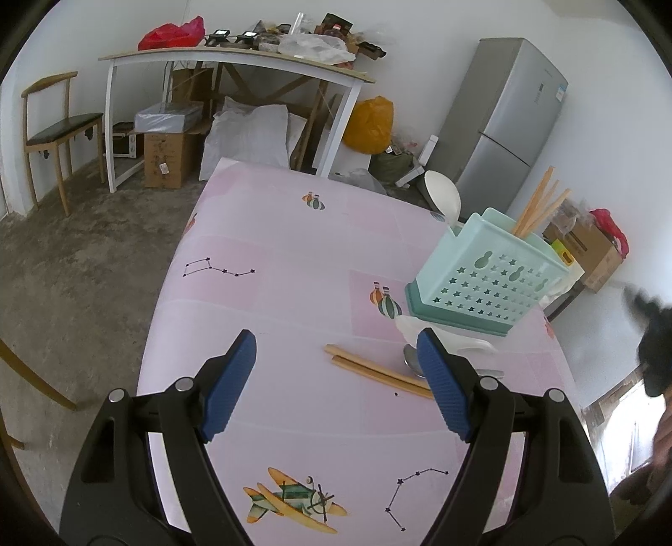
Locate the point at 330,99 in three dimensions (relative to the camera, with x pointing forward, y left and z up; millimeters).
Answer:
(1654, 53, 1267)

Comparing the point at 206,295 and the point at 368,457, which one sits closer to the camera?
the point at 368,457

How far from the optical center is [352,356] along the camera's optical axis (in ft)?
0.74

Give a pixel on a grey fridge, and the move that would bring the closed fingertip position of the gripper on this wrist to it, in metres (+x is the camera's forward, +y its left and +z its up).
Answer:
[504,122], offset (1.164, -1.159, 1.039)

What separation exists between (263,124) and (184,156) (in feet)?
1.51

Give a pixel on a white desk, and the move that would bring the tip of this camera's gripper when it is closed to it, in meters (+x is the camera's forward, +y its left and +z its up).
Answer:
(235, 59), offset (0.491, 0.351, 0.754)

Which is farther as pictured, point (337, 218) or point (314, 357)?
point (337, 218)

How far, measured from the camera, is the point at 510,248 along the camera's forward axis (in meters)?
0.22

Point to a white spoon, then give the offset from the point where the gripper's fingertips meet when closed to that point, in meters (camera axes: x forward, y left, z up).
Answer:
[462, 340], offset (0.157, -0.157, -0.057)

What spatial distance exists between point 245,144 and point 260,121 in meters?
0.15

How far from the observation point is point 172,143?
3.056 ft

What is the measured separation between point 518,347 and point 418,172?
6.331 feet

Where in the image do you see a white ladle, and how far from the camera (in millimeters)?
(443, 193), 249 millimeters

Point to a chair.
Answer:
(55, 126)

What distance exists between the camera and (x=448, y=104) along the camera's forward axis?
5.676 ft

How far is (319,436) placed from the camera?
0.17 metres

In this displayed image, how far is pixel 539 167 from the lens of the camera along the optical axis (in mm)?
1471

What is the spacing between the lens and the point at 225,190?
0.37 meters

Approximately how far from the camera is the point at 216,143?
3.620ft

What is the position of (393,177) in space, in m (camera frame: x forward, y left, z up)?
(1.929, -0.445, 0.714)

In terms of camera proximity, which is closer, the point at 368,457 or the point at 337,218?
the point at 368,457

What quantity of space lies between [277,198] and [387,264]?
0.652 feet

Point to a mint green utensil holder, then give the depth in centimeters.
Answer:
(487, 273), 24.8 centimeters
